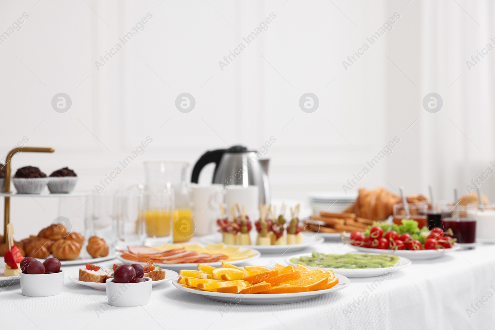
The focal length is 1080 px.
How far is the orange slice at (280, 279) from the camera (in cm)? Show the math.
Opposite edges: (266, 282), (299, 272)
Physical size: about 5.9 cm
Apparent size = sqrt((299 - 266)^2 + (282 - 272)^2) = 34 px
Depth = focal length * physical size / apparent size = 1080 * 5.9 / 34 = 187.4 cm
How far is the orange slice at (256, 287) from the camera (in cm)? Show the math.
Opposite edges: (240, 292), (271, 284)
Physical size: about 5.4 cm
Apparent size = sqrt((271 - 240)^2 + (292 - 284)^2) = 32 px
Depth = focal length * physical size / apparent size = 1080 * 5.4 / 32 = 182.2 cm
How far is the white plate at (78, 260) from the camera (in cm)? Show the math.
Opposite edges: (37, 259), (115, 252)
Physical size: about 15.6 cm
Apparent size = sqrt((115 - 37)^2 + (259 - 252)^2) = 78 px
Depth = focal length * physical size / apparent size = 1080 * 15.6 / 78 = 216.0 cm
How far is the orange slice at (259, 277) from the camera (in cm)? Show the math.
Opposite edges: (244, 280), (277, 270)
Physical size: about 6.0 cm
Apparent size = sqrt((277 - 244)^2 + (280 - 270)^2) = 34 px
Depth = focal length * physical size / apparent size = 1080 * 6.0 / 34 = 190.6 cm
